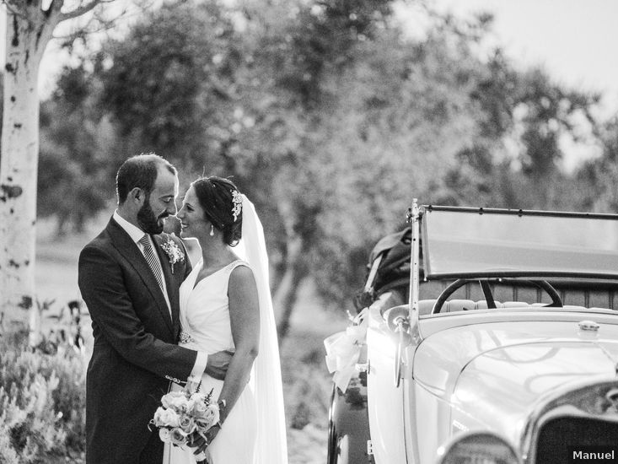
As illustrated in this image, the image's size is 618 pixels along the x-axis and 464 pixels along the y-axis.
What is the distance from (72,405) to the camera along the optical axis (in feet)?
18.8

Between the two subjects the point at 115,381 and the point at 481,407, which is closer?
the point at 481,407

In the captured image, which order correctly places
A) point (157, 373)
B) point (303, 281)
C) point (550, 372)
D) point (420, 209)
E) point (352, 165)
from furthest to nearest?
point (303, 281), point (352, 165), point (420, 209), point (157, 373), point (550, 372)

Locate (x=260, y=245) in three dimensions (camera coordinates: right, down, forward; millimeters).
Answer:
(-248, 66, 3826)

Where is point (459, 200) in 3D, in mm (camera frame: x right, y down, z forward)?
(2922, -612, 14674)

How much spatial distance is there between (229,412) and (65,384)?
106 inches

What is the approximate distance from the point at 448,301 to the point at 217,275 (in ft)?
4.99

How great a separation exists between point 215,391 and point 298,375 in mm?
9248

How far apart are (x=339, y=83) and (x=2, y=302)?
7.36 m

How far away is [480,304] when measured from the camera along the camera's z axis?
4.36 m

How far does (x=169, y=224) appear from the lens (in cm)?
1057

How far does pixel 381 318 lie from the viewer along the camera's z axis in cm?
445

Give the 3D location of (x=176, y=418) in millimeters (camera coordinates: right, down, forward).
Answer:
(-548, 769, 3113)

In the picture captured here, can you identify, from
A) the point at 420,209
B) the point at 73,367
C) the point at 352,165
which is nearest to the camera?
the point at 420,209

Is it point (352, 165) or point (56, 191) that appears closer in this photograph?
point (352, 165)

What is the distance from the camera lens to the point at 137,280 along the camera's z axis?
3396 mm

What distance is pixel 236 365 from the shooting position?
3.36m

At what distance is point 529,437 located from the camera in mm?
2602

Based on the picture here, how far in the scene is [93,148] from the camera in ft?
47.0

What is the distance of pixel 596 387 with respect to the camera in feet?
8.45

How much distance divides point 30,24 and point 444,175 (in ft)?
30.3

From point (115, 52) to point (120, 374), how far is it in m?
7.82
